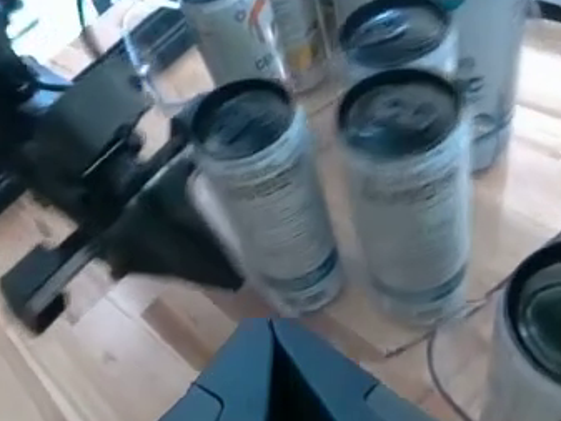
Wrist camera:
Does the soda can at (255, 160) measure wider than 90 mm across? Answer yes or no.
no

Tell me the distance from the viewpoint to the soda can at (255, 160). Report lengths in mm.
253 mm

